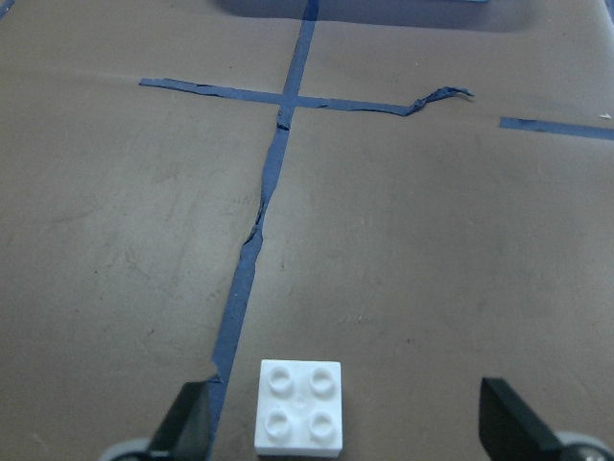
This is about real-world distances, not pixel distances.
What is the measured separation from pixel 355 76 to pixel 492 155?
0.106m

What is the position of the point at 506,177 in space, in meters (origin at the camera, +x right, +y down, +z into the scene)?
(0.114, -0.032, 0.257)

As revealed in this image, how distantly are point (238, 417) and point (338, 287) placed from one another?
7.4 centimetres

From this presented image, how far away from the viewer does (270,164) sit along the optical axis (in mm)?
261

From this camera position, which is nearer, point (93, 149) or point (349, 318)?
point (349, 318)

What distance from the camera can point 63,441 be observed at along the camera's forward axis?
18.0 cm

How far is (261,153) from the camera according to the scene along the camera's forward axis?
0.873 feet

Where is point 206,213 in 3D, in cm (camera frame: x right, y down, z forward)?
(-5.5, -1.0, 24.2)

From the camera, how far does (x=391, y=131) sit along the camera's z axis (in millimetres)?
277

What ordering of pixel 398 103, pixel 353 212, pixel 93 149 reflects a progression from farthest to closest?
pixel 398 103 → pixel 93 149 → pixel 353 212

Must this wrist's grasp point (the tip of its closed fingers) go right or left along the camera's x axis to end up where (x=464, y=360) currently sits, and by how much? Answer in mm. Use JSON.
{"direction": "right", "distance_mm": 58}

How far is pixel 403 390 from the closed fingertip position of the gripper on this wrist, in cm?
4.4

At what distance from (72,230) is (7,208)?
0.137ft

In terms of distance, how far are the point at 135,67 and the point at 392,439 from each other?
0.281 metres

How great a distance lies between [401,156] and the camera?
266 mm

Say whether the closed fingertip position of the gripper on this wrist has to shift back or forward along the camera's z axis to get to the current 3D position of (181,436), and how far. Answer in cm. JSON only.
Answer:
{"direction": "back", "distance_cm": 4.3}

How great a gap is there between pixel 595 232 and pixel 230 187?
0.654 feet

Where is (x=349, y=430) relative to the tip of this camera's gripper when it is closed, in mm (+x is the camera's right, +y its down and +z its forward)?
(5, 24, 23)

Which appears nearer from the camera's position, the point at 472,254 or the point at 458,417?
the point at 458,417

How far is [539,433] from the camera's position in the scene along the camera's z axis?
11.1 centimetres

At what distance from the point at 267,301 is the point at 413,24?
0.249 metres

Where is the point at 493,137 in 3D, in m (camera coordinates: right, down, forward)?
(0.114, -0.058, 0.275)

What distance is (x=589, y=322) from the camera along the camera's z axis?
0.209 meters

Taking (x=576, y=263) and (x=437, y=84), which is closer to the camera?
(x=576, y=263)

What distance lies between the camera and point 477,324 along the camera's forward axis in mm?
209

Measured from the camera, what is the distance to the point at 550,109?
28.8cm

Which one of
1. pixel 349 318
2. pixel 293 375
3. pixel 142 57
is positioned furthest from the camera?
pixel 142 57
